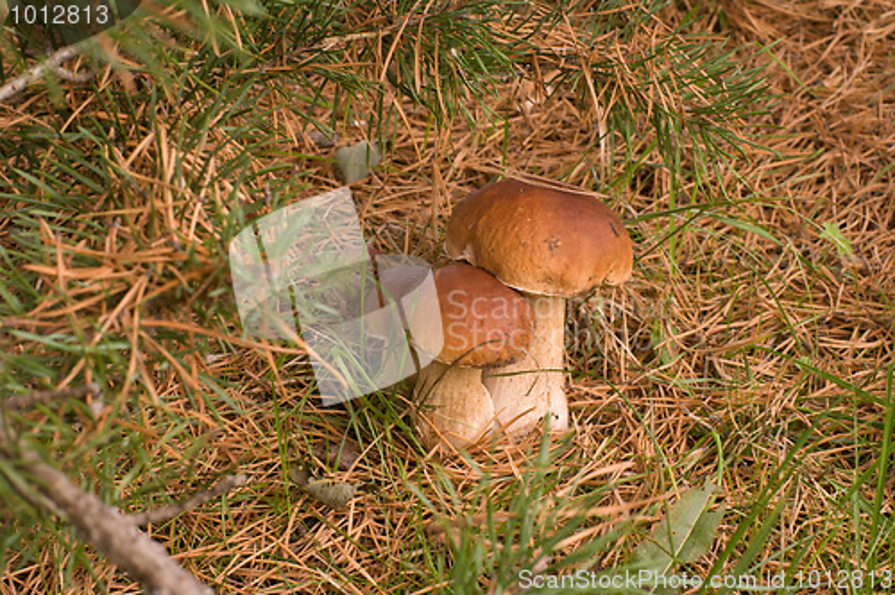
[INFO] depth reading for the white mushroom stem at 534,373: 47.2 cm
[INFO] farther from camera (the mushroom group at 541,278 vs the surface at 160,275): The mushroom group at 541,278
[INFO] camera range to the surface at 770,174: 57.2 cm
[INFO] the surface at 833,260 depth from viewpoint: 54.7 cm
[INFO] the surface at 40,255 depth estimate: 29.6 cm
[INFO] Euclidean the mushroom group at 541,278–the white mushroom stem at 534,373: 6.2 cm
